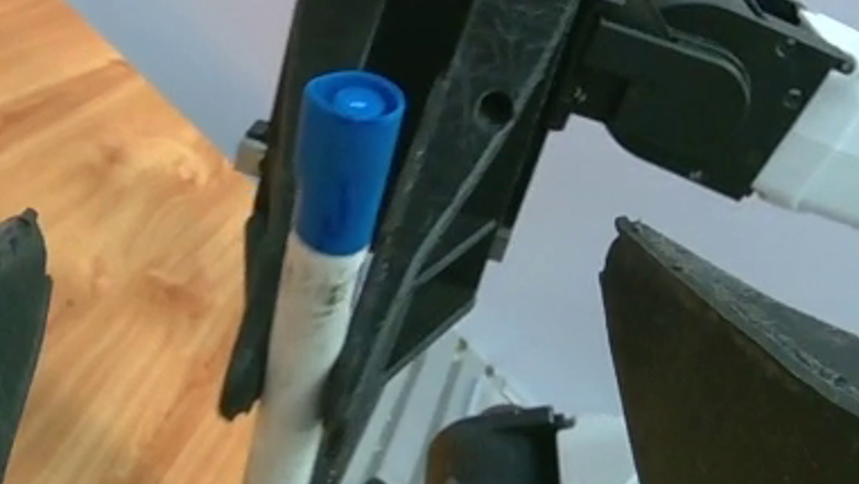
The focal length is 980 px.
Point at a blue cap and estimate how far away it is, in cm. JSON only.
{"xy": [356, 100], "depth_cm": 16.8}
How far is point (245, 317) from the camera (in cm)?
20.3
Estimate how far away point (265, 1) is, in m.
0.73
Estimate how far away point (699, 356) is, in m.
0.11
